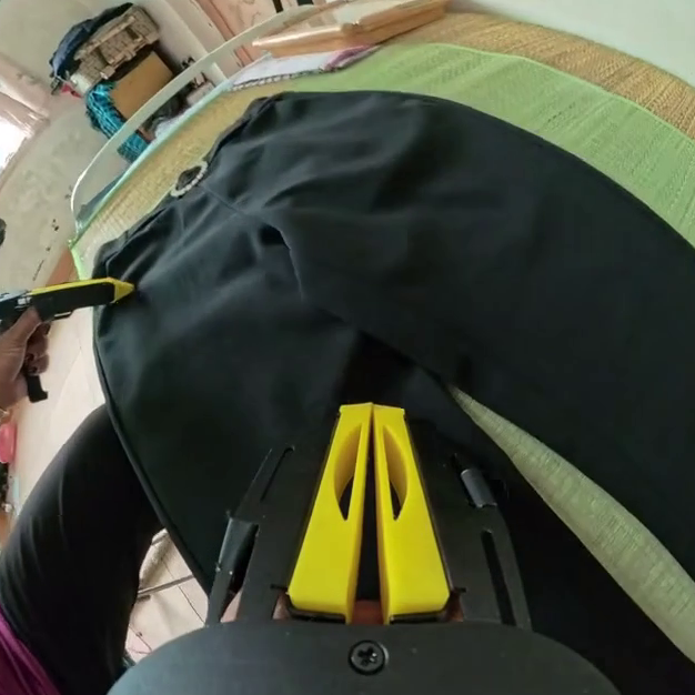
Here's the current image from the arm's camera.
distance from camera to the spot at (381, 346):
24.7 centimeters.
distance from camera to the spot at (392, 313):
24.6 centimeters.
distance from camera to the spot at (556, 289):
21.7 centimeters.
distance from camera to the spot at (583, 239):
22.4 centimeters.
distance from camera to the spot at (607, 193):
23.0 centimeters.
